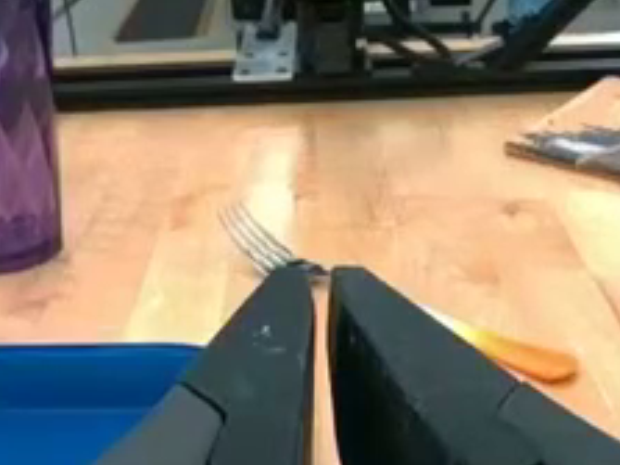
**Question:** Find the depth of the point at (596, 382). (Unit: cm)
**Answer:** 39.7 centimetres

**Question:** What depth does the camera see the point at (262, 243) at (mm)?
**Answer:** 531 millimetres

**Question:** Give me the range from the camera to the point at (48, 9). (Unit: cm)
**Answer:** 47.3 centimetres

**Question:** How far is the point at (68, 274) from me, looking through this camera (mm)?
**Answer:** 506 millimetres

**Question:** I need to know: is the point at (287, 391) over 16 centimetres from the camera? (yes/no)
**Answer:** no

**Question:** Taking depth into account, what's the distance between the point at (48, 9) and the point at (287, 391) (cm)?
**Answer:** 44.3 centimetres

